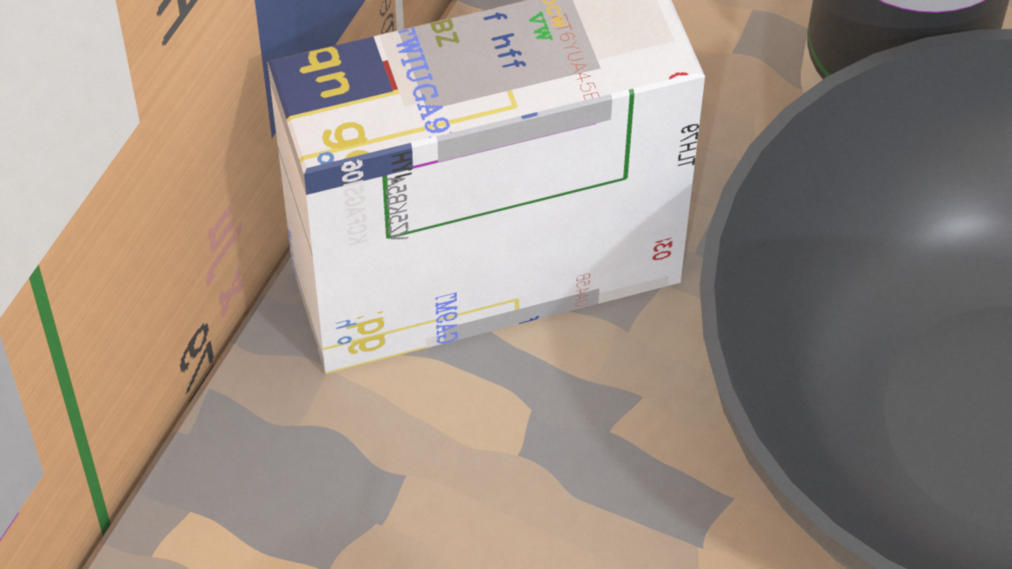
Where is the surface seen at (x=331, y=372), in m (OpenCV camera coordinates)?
(-0.039, 0.020, 0.562)

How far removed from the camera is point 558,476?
54.8 centimetres

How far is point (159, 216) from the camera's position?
506 millimetres

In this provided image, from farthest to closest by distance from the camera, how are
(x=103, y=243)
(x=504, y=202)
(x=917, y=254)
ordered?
(x=917, y=254)
(x=504, y=202)
(x=103, y=243)

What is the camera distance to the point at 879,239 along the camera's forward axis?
0.567 meters

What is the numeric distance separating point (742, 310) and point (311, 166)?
10.3cm

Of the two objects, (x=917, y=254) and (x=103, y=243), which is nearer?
(x=103, y=243)

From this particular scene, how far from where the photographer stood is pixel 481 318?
0.561 metres

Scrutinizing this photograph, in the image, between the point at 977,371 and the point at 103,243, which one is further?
the point at 977,371

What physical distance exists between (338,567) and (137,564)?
0.142ft

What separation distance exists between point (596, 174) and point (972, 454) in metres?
0.105

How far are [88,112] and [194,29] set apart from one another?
0.127ft

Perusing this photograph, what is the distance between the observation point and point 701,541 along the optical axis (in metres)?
0.539

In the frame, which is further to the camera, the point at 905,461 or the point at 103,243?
the point at 905,461

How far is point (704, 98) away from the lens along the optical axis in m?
0.605

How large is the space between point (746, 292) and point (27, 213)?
167 millimetres

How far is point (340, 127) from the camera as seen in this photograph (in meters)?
0.501

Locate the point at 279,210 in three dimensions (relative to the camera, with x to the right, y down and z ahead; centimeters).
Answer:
(-5.2, -1.7, 57.1)

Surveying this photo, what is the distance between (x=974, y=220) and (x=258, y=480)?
174 millimetres

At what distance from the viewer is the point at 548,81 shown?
0.508m

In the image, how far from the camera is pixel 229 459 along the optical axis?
55.0 cm

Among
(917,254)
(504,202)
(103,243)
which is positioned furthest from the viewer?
(917,254)

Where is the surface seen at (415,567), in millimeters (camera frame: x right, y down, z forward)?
(-19, 61, 536)
